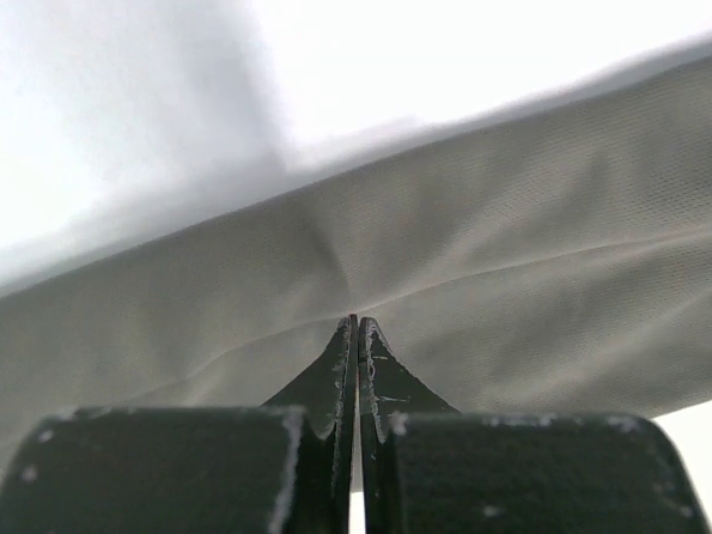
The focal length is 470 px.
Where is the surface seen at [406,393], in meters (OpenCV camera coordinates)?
(0.009, 0.024, 0.087)

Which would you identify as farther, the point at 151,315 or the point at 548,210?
the point at 151,315

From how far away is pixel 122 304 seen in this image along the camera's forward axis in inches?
6.88

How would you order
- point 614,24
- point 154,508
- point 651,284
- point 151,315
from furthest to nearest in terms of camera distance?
point 151,315 > point 651,284 > point 614,24 > point 154,508

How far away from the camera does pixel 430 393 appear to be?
8.9cm

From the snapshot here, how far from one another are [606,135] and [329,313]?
105 millimetres

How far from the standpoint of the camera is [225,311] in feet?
0.578

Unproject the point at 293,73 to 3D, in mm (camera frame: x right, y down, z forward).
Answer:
(-19, -58, 142)

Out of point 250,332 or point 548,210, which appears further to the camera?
point 250,332

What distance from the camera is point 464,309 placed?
6.75 inches

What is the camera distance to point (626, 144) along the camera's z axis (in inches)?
5.45

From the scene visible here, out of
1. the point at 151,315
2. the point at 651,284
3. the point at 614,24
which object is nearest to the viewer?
the point at 614,24

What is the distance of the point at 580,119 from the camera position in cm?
13.7

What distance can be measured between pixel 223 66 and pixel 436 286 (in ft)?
0.324

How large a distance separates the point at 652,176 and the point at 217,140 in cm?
13.8

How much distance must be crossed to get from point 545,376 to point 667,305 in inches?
1.92

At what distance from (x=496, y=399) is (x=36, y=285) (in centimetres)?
18.4

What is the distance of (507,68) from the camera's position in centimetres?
14.0

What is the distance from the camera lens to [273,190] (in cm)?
16.0

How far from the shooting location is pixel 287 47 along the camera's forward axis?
0.138m

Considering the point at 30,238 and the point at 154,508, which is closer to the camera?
the point at 154,508

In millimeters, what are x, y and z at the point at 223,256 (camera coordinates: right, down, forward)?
(-48, -4, 169)

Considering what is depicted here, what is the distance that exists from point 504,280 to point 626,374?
0.062m
